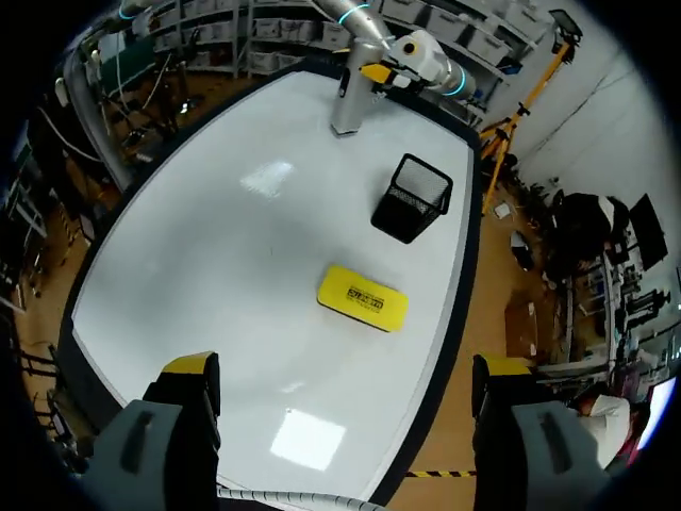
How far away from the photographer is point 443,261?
34.0 centimetres

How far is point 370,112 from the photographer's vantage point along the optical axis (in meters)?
0.462

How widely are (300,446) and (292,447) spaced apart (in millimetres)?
11

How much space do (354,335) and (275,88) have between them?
60.4 cm

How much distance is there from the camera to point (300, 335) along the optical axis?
0.259 meters

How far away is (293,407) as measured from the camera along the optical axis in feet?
0.733

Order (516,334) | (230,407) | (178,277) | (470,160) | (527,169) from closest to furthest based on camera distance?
(230,407)
(178,277)
(470,160)
(516,334)
(527,169)

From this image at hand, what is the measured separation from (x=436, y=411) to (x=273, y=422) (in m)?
0.224

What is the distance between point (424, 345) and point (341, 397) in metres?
0.133

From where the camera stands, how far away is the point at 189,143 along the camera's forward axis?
0.332 metres

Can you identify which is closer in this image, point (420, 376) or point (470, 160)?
point (420, 376)

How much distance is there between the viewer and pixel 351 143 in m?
0.400

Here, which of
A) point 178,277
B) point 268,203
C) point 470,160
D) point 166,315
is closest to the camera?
point 166,315

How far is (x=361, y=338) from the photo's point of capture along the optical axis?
272 millimetres

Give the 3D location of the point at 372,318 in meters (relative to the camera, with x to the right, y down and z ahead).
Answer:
(0.032, 0.069, 0.259)

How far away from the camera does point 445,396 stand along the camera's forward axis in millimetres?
1000

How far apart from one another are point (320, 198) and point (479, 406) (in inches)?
12.84

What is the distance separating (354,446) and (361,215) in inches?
13.06

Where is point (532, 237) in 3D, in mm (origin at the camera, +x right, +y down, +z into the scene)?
(1829, -221, 1631)

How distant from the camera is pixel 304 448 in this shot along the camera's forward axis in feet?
0.666

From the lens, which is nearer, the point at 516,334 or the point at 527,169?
the point at 516,334

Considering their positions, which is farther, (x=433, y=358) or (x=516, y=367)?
(x=433, y=358)

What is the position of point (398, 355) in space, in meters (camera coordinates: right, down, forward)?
(0.069, 0.125, 0.272)
